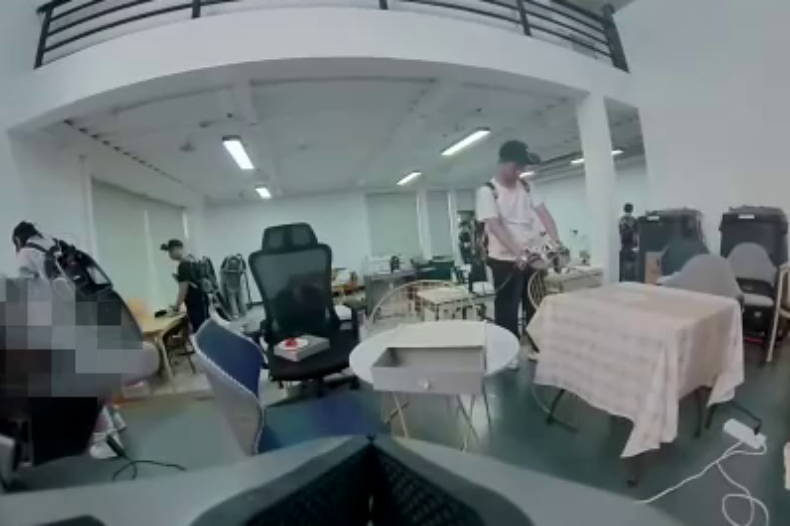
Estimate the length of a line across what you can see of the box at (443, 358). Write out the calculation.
Physical span ~ 25.2 cm
Opposite edges: (378, 358), (485, 358)
Span in pixels = 485 - 378 = 107 px
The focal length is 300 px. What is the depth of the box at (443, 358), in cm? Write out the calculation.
Distance from the camera = focal length * physical span / span in pixels = 300 * 25.2 / 107 = 70.7 cm
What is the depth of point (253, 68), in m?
1.74
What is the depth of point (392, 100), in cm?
312.4
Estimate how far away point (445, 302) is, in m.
2.31
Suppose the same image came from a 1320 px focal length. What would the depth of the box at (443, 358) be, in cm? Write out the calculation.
Distance from the camera = focal length * physical span / span in pixels = 1320 * 25.2 / 107 = 310.9 cm
